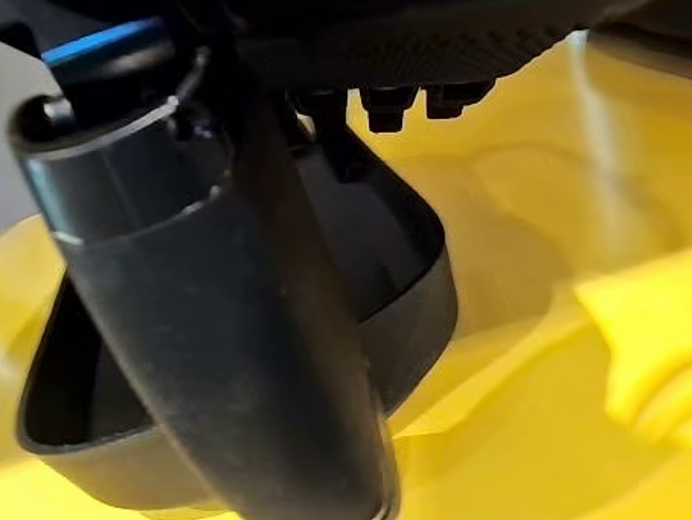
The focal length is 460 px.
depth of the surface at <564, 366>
13.6 cm.
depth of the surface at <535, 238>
18.2 cm.
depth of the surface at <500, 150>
24.9 cm.
